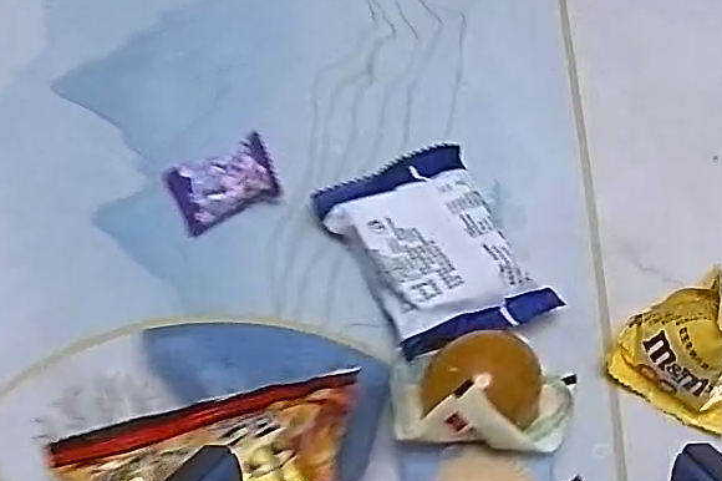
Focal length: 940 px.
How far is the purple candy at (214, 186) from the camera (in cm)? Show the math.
Real span ≈ 4.0 cm
Endpoints: (178, 204), (270, 160)
Apparent span = √((270 - 178)² + (204 - 160)²) = 102 px
Depth = focal length · real span / apparent span = 940 · 4.0 / 102 = 36.9 cm
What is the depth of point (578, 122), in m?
0.41
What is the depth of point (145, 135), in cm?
36.5
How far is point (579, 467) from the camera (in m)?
0.34
